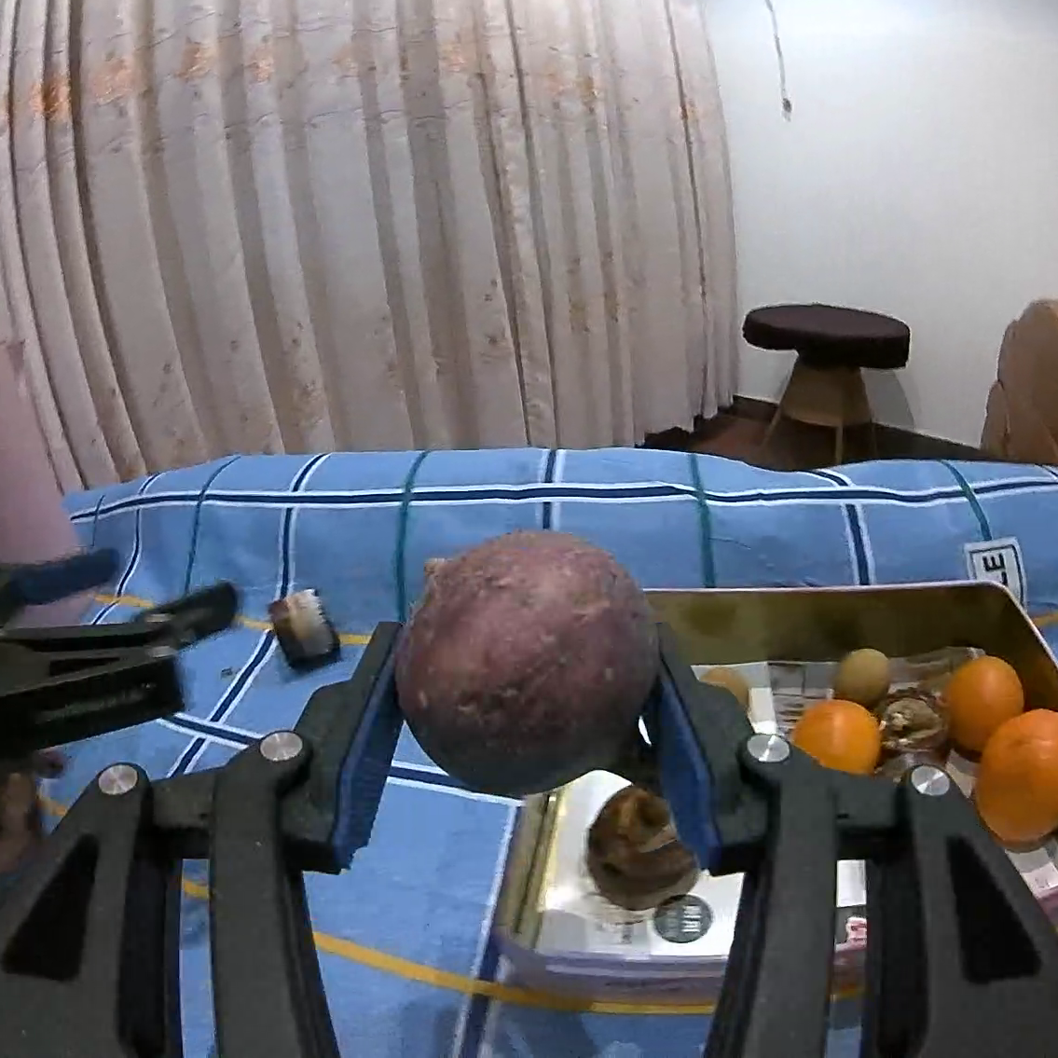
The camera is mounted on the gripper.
Let me know whether the round purple-brown fruit exceeds 60 millimetres in width. -> No.
Estimate the distance between the camera and the round purple-brown fruit. Report lengths in mm. -> 81 millimetres.
